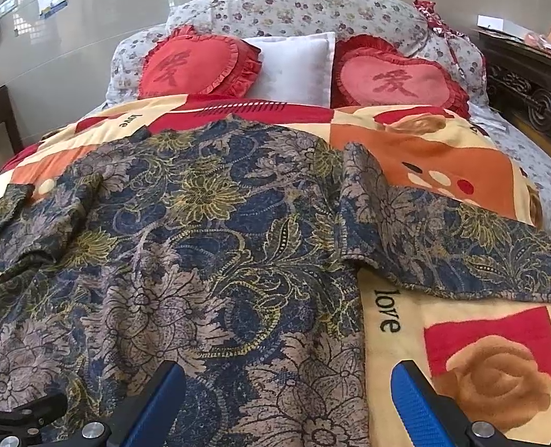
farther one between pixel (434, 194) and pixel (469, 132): Pixel (469, 132).
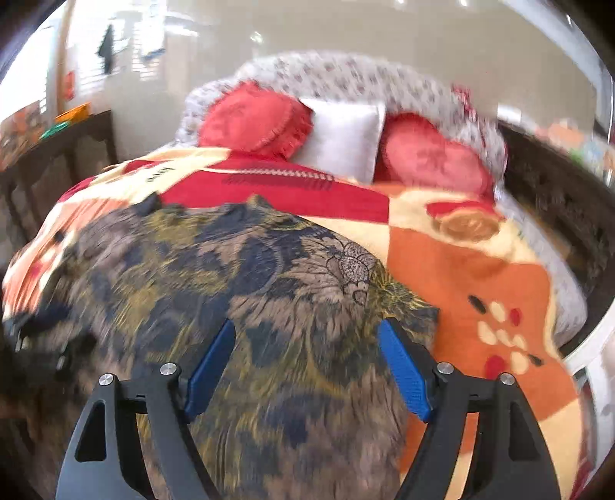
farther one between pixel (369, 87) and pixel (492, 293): Pixel (369, 87).
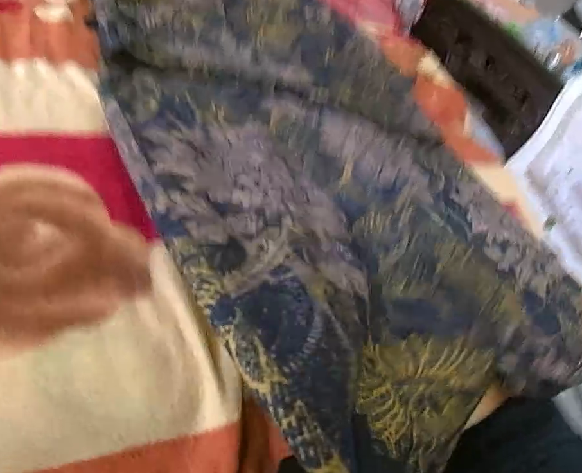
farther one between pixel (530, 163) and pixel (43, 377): Pixel (530, 163).
